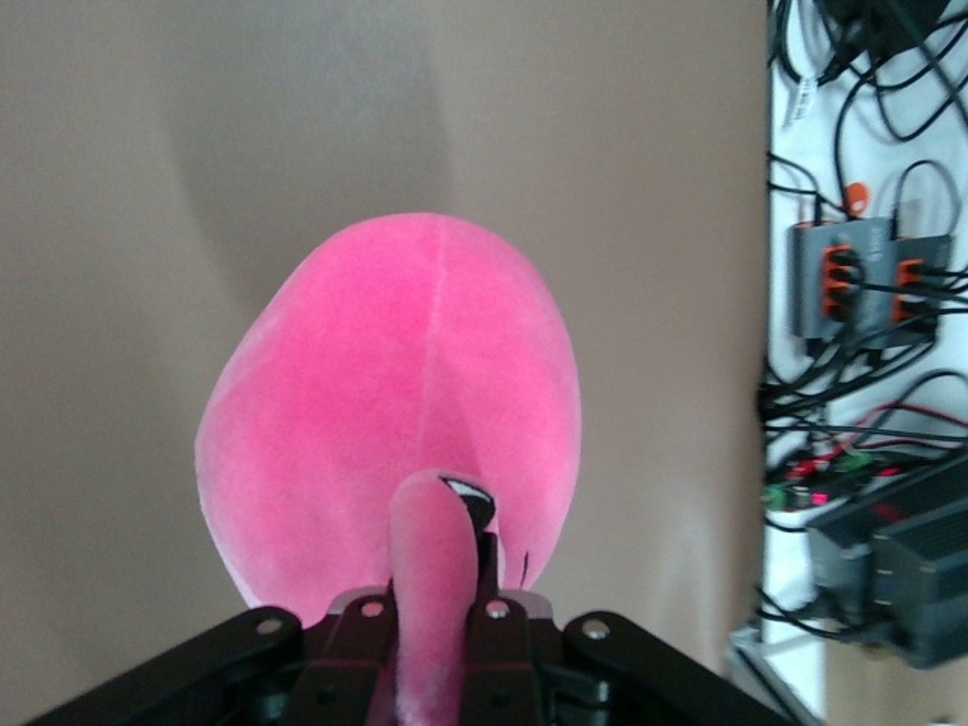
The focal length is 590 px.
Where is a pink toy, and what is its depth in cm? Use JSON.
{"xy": [409, 359], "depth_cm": 16.8}
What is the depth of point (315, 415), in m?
0.168
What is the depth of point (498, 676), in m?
0.092
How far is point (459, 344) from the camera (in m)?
0.171
